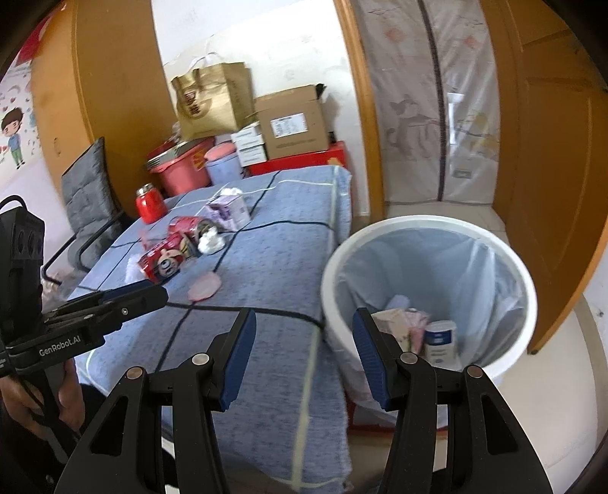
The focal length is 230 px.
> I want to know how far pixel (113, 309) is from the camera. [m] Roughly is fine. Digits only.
0.11
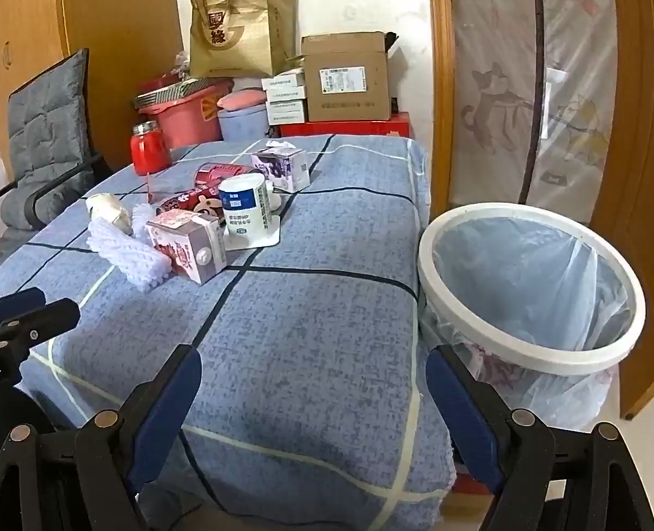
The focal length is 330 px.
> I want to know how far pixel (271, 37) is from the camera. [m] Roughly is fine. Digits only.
0.79
